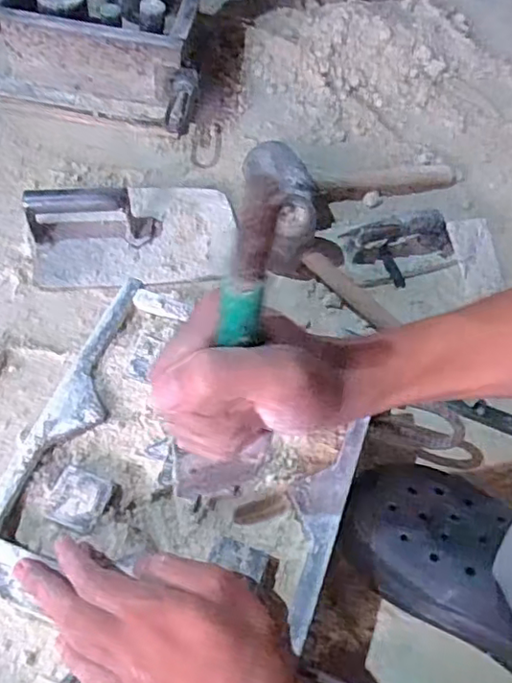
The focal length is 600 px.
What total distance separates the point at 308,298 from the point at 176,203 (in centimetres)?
19.6

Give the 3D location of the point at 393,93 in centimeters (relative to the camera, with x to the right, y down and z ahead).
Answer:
(20.5, -37.0, 88.1)

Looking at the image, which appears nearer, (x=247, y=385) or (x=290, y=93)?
(x=247, y=385)

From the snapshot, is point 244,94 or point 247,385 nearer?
point 247,385

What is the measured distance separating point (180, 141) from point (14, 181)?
0.212m

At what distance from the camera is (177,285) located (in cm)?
66.8

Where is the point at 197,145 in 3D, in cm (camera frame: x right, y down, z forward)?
(-7.7, -25.7, 78.2)

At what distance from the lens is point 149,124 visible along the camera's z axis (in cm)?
77.3

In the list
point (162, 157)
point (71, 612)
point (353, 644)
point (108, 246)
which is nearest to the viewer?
point (71, 612)

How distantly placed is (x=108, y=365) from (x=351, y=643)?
0.298m

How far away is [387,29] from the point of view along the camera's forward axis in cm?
89.6

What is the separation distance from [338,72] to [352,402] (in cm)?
71.6

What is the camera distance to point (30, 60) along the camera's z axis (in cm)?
74.1

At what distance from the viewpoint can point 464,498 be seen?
0.509 meters

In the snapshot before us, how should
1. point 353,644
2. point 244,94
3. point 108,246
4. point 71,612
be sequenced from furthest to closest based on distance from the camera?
point 244,94, point 108,246, point 353,644, point 71,612

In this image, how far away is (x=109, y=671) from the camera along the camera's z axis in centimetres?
36.9

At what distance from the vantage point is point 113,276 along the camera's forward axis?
2.172 ft

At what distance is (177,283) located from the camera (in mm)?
669

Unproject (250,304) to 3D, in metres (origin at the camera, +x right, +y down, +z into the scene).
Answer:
(-0.002, -0.014, 0.229)

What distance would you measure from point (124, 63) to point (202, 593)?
0.627 m

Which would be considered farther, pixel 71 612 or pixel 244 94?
pixel 244 94

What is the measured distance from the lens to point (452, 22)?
0.951 m

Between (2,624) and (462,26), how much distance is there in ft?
3.407
